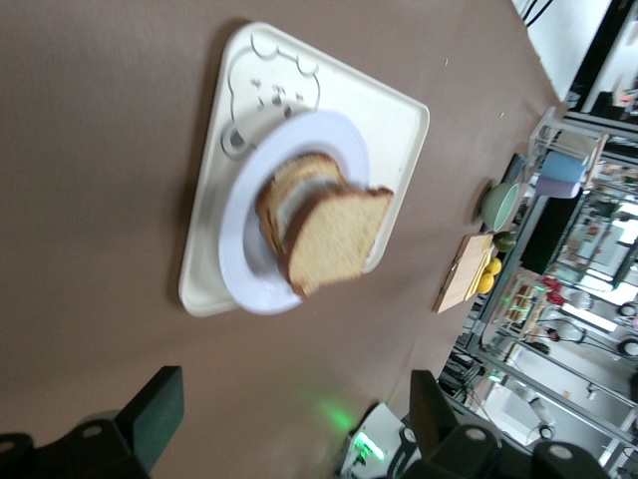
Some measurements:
Can you estimate how far the pale round plate at (239, 258) is from the spot at pixel (159, 288) (centimeters)?
=> 7.6
the depth at the spot at pixel (476, 223) (centimeters)?
=> 105.6
please estimate depth for the cream bear-printed tray at (399, 111)
Report lengths in centimeters.
=> 51.8
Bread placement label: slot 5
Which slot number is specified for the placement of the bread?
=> Slot 5
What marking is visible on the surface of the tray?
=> The tray bears a line drawing of a cartoon animal resembling a bear.
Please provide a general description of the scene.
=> A brown tabletop holds a cream tray with a pale plate of sliced bread, while a green bowl, a wooden board and yellow items rest farther away. Dark gripper fingers and a device with a glowing green light appear near the edge of the view. A cluttered indoor workspace with metal framing and various equipment is visible in the background.
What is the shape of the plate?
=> Round
